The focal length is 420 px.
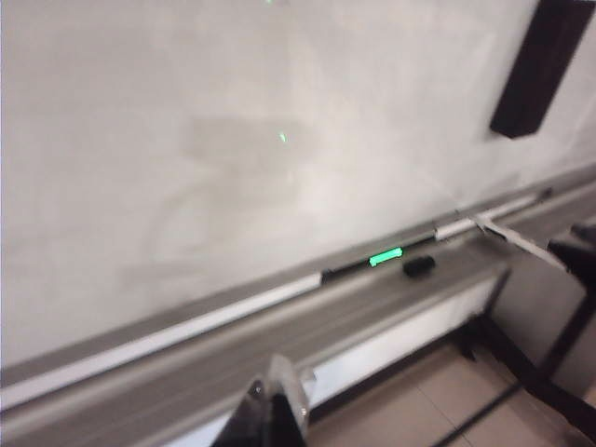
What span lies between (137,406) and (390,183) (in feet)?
0.884

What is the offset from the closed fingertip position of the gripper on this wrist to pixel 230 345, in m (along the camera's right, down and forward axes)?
(-0.053, 0.062, 0.256)

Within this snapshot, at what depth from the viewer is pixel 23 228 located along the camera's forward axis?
0.219m

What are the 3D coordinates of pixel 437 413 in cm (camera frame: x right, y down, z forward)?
(43.6, 62.7, 141.2)

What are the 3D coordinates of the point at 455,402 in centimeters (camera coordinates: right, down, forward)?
(51.0, 60.7, 144.8)

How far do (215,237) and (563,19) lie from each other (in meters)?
0.335

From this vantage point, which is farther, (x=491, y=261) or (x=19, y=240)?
(x=491, y=261)

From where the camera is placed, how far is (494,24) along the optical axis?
34.1 centimetres

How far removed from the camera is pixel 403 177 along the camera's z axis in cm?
39.0

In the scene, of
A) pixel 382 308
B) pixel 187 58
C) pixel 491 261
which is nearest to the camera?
pixel 187 58

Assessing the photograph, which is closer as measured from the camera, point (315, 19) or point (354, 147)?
point (315, 19)

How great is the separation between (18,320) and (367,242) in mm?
288

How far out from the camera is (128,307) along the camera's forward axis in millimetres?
291

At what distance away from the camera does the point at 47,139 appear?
202 mm

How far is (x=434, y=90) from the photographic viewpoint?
345 mm

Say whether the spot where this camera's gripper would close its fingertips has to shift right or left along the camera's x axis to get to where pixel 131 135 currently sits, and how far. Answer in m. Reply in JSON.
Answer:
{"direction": "left", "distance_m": 0.083}

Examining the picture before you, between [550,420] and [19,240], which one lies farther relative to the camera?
[550,420]

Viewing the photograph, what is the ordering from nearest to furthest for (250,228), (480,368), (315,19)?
(315,19) < (250,228) < (480,368)

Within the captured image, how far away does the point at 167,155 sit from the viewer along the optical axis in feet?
0.795

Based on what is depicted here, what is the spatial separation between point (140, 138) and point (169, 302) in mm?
133

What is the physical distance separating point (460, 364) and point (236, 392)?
1468 millimetres

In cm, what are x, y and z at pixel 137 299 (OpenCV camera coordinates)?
(-11.5, 5.1, 29.1)

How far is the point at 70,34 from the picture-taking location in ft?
0.604

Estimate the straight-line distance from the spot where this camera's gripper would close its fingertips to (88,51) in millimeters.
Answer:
175

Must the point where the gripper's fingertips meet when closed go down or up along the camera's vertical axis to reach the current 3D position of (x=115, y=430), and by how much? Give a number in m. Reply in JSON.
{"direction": "down", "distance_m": 0.099}

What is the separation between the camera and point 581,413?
1309mm
